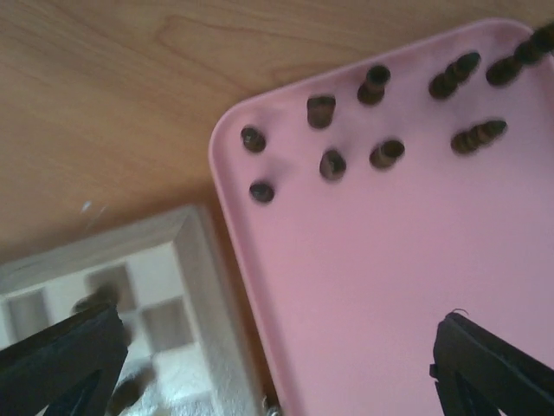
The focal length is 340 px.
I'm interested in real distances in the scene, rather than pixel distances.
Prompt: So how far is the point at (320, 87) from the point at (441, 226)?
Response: 120 mm

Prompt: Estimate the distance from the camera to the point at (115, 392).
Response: 206 mm

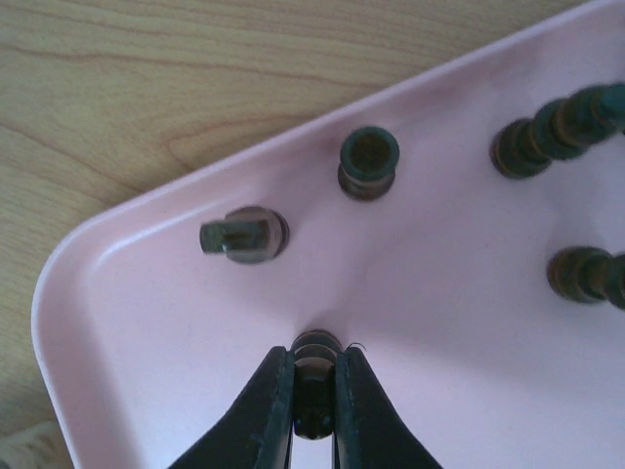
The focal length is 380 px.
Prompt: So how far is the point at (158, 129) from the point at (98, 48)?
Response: 37 mm

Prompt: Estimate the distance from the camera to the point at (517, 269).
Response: 114 mm

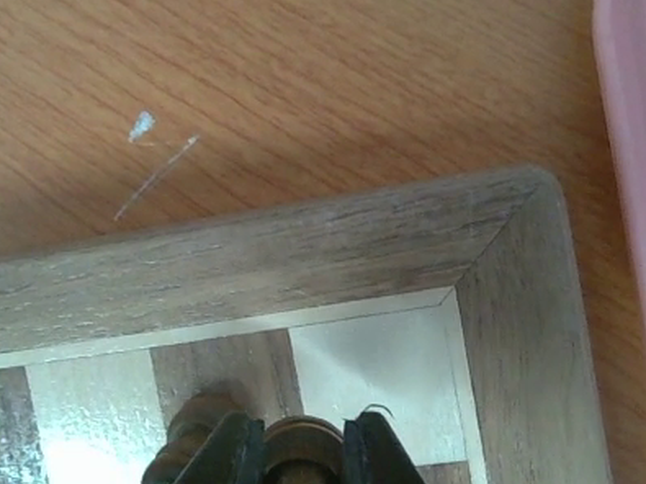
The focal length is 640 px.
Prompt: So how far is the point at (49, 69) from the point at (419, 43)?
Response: 91 mm

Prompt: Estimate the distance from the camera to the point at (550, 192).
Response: 118 mm

